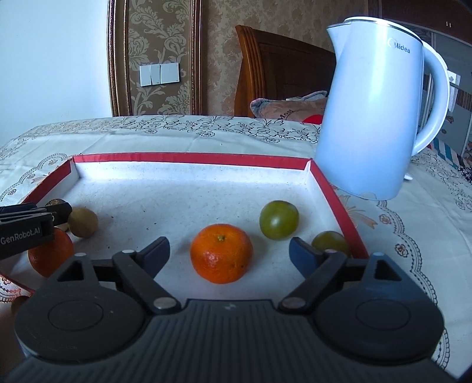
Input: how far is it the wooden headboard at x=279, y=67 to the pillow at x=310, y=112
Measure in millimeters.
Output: Looks like 357 millimeters.
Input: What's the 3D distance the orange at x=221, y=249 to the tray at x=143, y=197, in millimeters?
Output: About 136 millimeters, straight-line.
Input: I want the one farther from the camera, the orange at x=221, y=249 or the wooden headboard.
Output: The wooden headboard is more distant.
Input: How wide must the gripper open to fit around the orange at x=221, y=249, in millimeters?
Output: 41 millimeters
